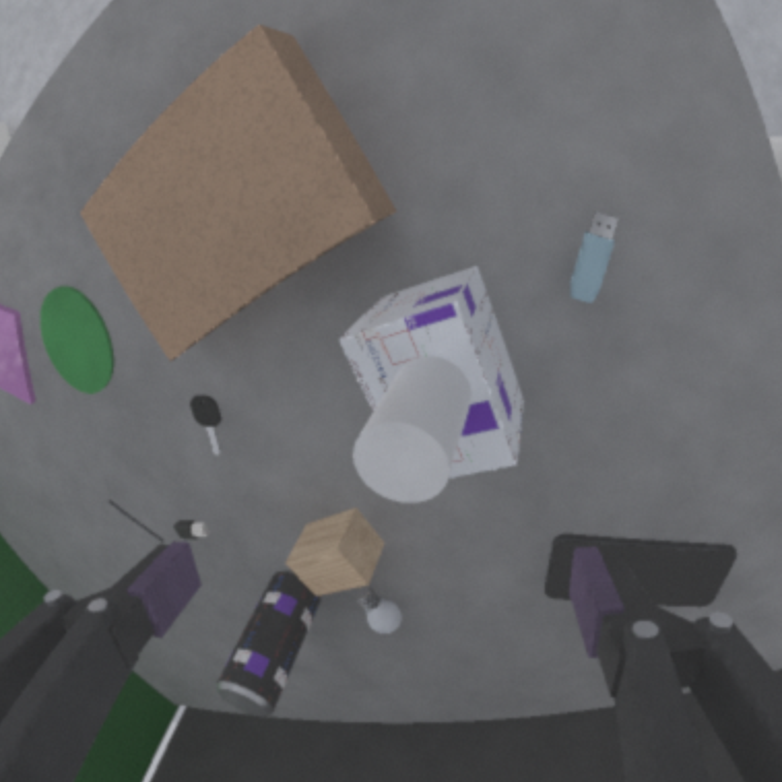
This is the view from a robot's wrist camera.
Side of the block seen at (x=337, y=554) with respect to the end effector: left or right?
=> Left
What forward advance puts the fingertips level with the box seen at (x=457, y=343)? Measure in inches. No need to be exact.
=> 5 inches
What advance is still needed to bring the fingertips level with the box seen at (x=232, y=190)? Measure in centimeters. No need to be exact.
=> 15 centimeters
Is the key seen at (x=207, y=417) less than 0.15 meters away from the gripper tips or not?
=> No
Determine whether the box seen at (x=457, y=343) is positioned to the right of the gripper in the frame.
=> Yes
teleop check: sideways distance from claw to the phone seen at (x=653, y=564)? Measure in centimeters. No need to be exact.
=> Right by 16 centimeters
